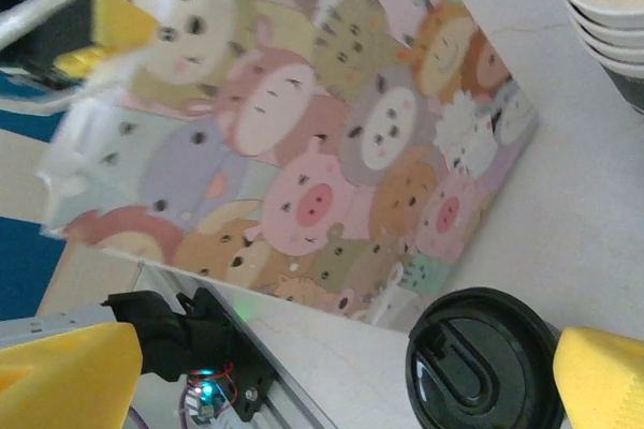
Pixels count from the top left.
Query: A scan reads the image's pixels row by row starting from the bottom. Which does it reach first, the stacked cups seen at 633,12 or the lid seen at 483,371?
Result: The lid.
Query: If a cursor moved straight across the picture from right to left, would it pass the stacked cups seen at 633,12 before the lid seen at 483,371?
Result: Yes.
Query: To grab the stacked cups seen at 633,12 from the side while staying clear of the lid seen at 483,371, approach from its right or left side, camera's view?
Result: Right.
